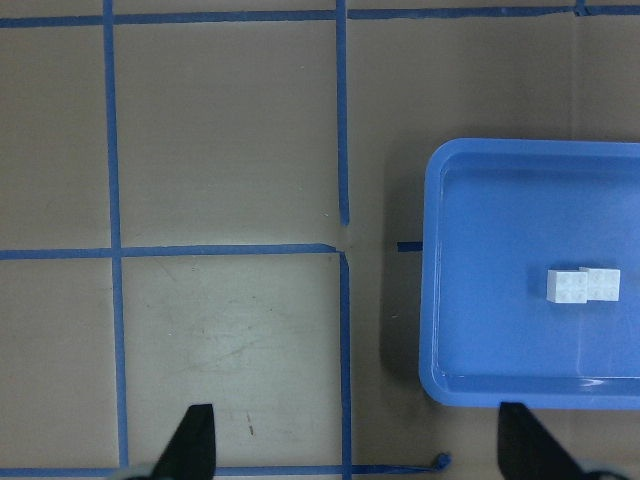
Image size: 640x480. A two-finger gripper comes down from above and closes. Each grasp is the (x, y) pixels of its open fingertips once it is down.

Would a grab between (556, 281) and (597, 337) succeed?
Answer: No

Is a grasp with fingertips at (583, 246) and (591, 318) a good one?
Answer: Yes

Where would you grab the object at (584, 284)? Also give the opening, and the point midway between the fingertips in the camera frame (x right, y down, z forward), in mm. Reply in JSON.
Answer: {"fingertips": [[578, 309], [579, 257]], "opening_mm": 54, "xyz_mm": [267, 43, 482]}

